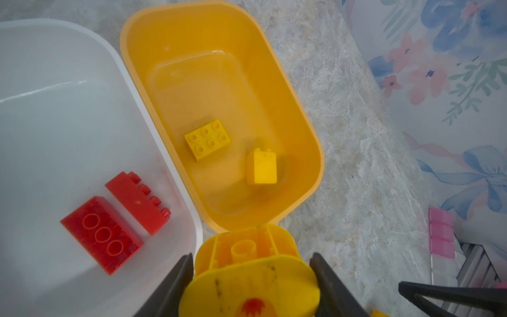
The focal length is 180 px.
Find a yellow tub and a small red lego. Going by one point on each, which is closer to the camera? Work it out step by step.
Yellow tub: at (205, 67), depth ≈ 25.7 cm
Small red lego: at (131, 195), depth ≈ 17.2 cm
Depths: 17.2 < 25.7
Closer: small red lego
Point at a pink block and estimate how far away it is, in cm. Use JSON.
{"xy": [441, 216], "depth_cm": 35.7}
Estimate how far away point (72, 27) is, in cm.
15.4
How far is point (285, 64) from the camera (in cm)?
31.7
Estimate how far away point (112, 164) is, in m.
0.198
